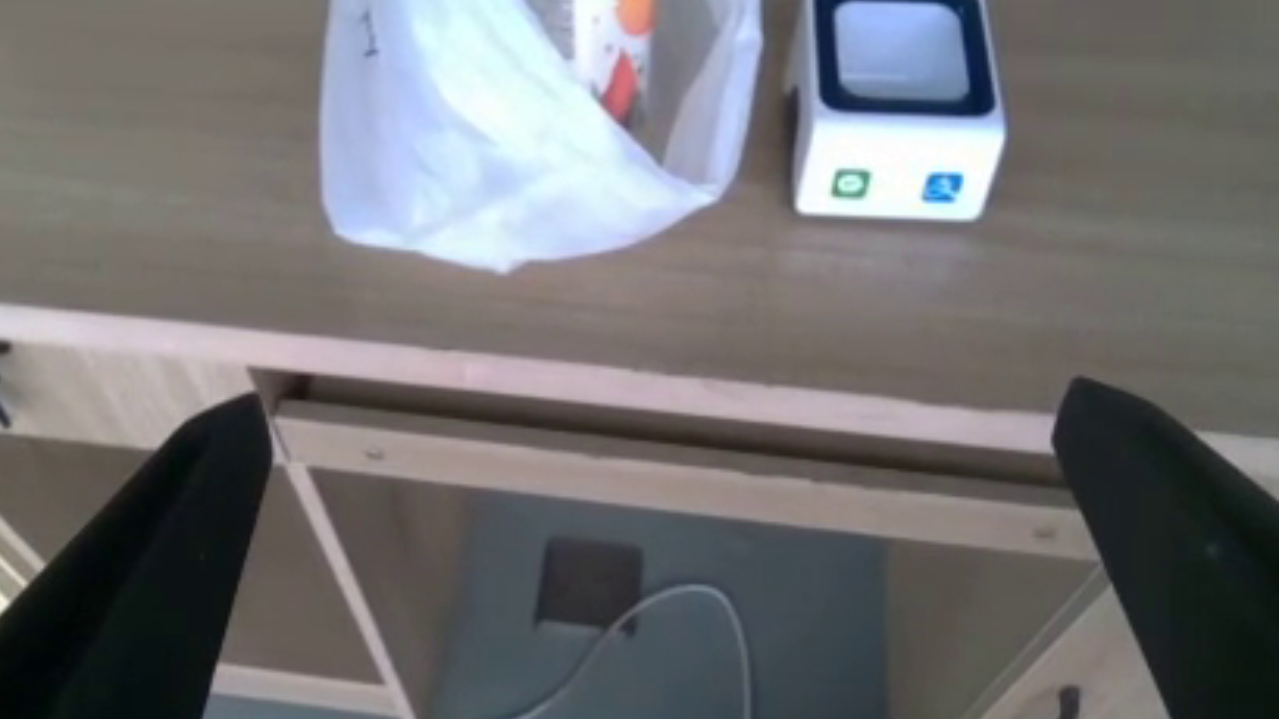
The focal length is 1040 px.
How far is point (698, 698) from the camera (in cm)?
113.5
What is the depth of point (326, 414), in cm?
59.3
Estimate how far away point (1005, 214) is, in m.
0.537
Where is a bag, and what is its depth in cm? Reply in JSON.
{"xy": [483, 167], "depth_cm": 44.1}
